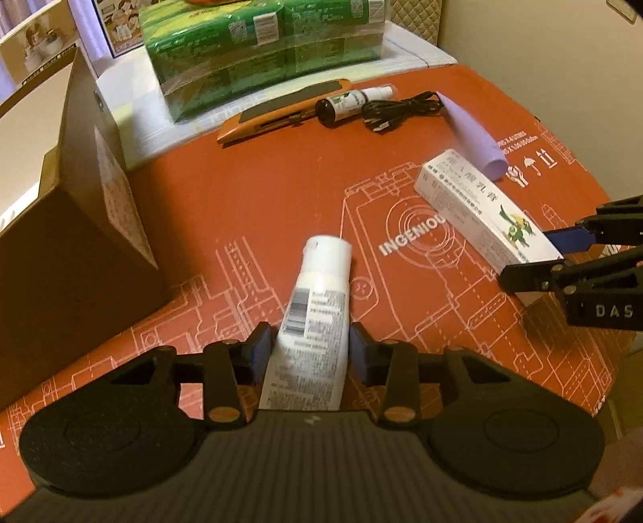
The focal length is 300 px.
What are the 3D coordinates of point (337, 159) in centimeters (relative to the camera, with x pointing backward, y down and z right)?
(-23.5, -7.9, 2.0)

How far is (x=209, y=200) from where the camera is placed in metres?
0.22

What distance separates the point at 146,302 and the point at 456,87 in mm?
387

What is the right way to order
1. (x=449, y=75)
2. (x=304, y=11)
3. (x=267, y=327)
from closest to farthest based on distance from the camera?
(x=267, y=327) → (x=304, y=11) → (x=449, y=75)

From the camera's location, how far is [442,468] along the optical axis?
42mm

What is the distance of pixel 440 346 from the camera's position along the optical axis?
0.538ft

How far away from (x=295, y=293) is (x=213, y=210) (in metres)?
0.10

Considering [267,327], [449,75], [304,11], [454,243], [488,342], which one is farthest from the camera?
[449,75]

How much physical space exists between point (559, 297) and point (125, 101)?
18.61 inches

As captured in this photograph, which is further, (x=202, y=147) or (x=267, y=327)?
(x=202, y=147)

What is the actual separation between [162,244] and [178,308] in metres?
0.05

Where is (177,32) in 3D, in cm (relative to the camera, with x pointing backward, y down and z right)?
(-19.1, -19.8, -12.0)

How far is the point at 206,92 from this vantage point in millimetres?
251

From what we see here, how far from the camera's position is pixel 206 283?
18.7cm

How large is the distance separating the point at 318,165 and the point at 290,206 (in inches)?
1.78

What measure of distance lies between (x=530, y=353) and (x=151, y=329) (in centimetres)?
25.5

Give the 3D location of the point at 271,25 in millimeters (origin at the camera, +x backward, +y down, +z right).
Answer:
(-220, -217, -39)

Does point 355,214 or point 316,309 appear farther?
point 355,214

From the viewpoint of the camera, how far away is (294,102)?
24.9cm

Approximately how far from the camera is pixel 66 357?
5.75 inches

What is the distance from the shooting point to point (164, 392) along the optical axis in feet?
0.21

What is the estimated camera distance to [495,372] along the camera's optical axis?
7.2 centimetres

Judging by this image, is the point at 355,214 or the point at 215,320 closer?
the point at 215,320
